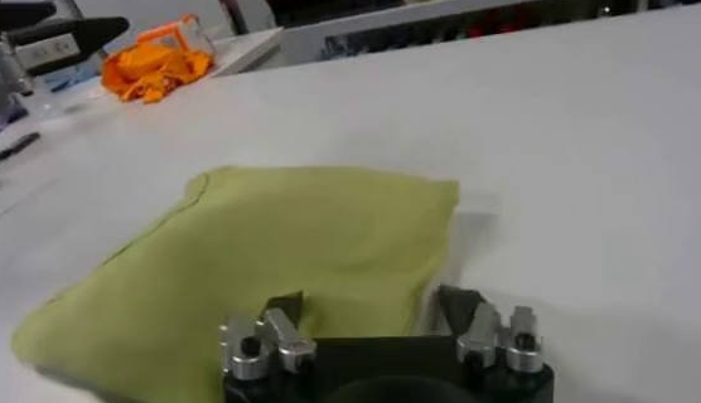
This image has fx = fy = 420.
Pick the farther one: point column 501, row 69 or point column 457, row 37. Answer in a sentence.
Point column 457, row 37 lies farther out.
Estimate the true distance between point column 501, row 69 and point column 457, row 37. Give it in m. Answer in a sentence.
They're about 0.824 metres apart.
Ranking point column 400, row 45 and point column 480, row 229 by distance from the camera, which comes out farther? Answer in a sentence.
Point column 400, row 45 is the farther one.
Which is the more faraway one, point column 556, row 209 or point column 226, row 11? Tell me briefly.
Probably point column 226, row 11.
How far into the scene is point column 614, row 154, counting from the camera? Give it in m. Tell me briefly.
0.284 metres, roughly.
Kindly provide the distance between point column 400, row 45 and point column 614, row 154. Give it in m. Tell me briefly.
~1.097 metres
